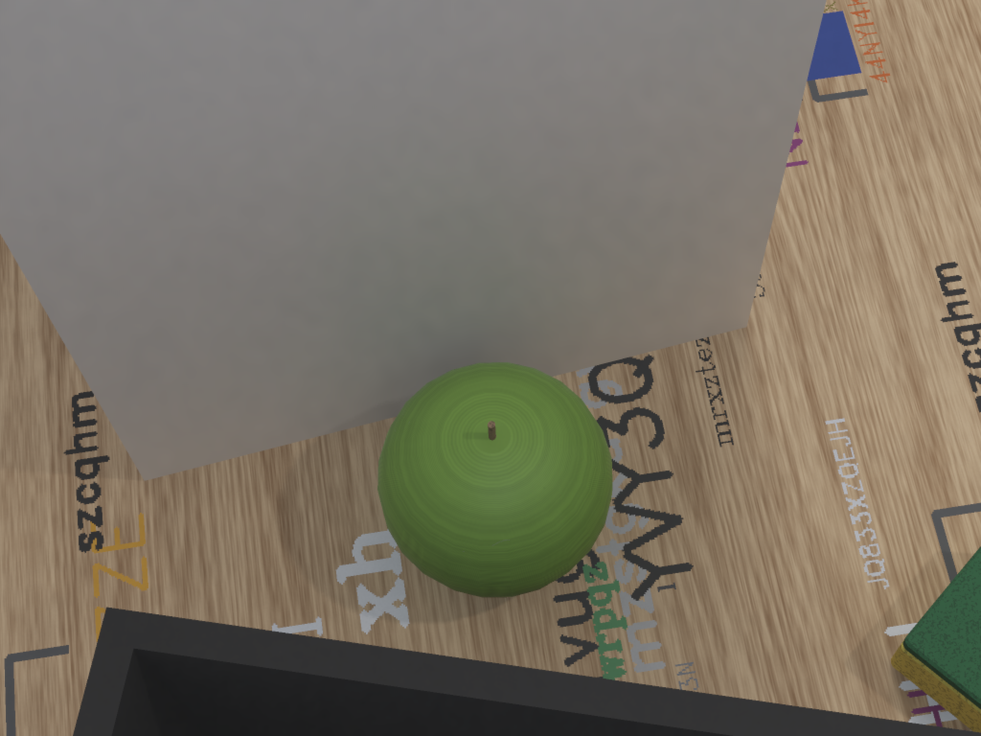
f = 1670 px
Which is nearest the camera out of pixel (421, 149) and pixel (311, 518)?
pixel (421, 149)
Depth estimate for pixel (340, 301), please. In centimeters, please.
54.8
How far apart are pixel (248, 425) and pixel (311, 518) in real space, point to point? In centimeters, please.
4.3
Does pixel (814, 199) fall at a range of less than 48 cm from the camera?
No.
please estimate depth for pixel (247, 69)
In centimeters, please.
42.8
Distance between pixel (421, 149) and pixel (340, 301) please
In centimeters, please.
8.4
